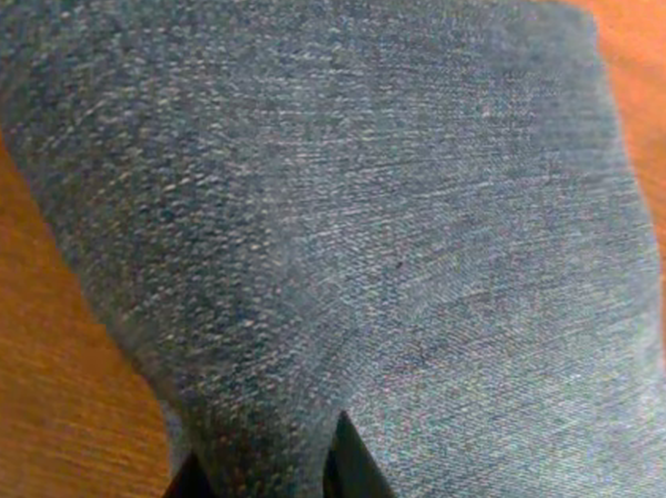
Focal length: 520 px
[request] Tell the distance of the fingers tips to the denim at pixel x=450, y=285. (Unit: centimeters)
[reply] Around 10.0 centimeters
